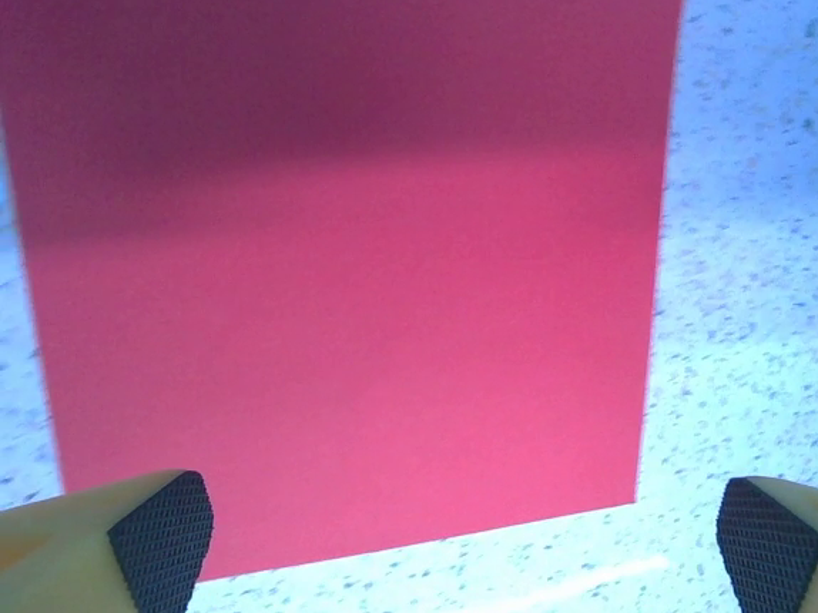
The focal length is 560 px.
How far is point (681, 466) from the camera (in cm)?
21.9
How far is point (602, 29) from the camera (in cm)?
17.0
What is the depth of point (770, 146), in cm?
19.7
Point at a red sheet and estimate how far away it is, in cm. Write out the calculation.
Position in the image: (337, 196)
Opposite edges: (27, 266), (654, 266)
Apparent span = 654 − 27 = 627 px
True span ≈ 18.7 cm
Distance = focal length × true span ÷ apparent span = 560 × 18.7 ÷ 627 = 16.7 cm
